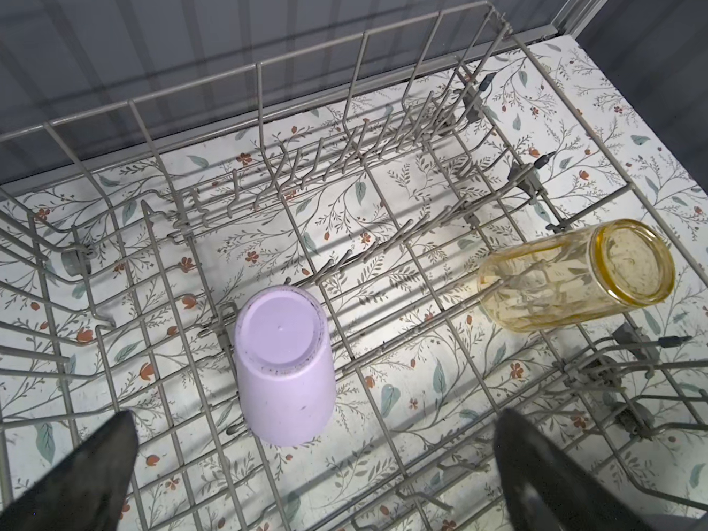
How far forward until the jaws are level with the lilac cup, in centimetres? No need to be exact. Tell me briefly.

10 cm from the fingertips.

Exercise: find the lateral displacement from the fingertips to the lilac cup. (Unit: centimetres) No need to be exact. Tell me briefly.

Best guess: 2 cm left.

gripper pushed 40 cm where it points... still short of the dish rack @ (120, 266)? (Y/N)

N

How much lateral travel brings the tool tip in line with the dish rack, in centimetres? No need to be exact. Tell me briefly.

Close to 21 cm left.

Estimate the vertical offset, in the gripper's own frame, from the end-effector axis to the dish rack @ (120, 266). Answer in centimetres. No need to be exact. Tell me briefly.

It's 13 cm down.

